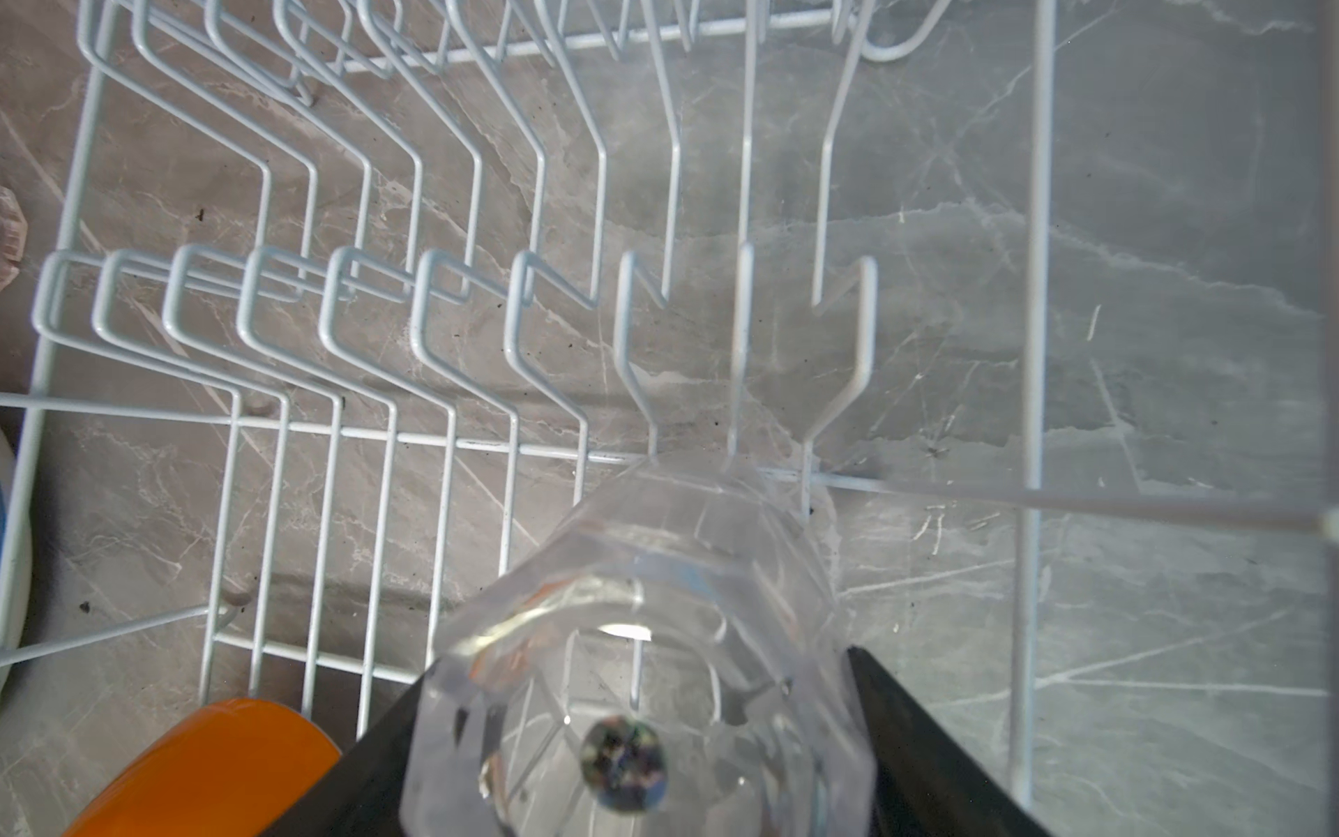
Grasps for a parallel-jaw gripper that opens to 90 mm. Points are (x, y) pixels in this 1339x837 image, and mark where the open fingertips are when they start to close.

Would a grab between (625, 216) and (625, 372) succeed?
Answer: No

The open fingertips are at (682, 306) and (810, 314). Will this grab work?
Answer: Yes

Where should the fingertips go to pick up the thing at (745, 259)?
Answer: [[704, 307], [785, 311]]

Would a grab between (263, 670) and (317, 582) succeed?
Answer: Yes

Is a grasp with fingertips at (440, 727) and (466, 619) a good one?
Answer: No

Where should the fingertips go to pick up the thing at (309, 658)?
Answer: [[330, 680], [340, 606]]

